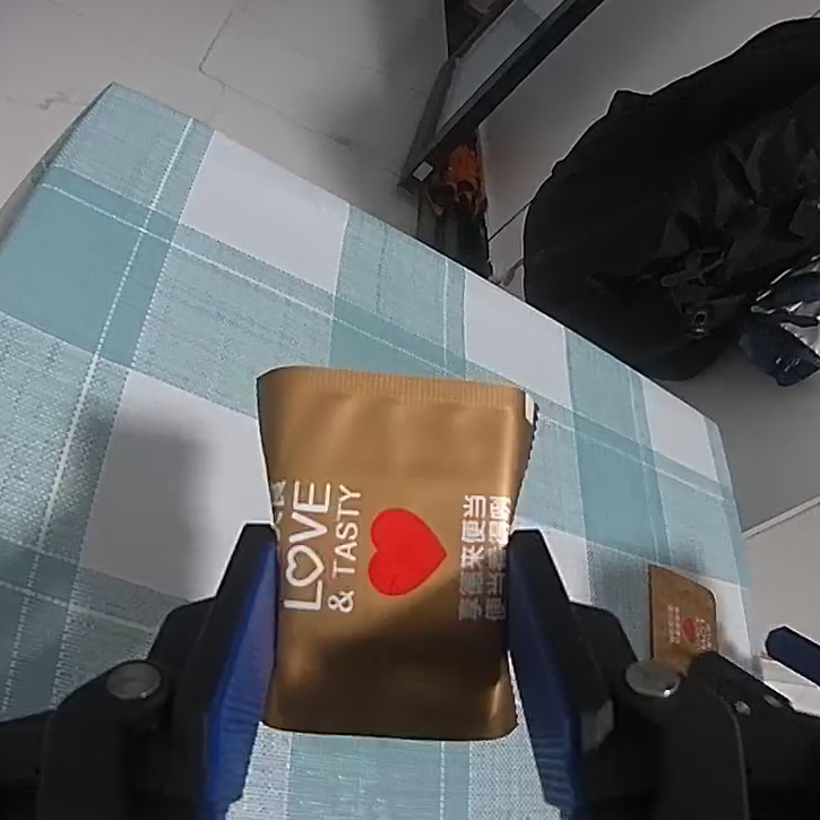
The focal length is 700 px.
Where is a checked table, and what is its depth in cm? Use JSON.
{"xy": [118, 334], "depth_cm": 22.2}
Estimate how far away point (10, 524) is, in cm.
17.1
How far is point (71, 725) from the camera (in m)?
0.065
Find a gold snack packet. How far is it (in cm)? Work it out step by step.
Location: (395, 515)
Edge pixels: (279, 547), (505, 561)
Size in pixels = sqrt((505 - 279)^2 + (561 - 547)^2) = 226 px
Actual size: about 3.6 cm
Distance = focal length * actual size / size in pixels = 700 * 3.6 / 226 = 11.2 cm
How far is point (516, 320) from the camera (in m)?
0.366
